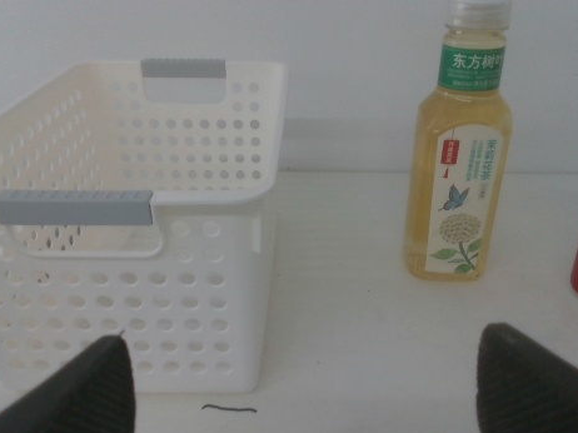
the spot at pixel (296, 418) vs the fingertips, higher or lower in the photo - lower
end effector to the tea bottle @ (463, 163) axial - 268 mm
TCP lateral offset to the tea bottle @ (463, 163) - right 114 mm
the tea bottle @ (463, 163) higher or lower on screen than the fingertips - higher
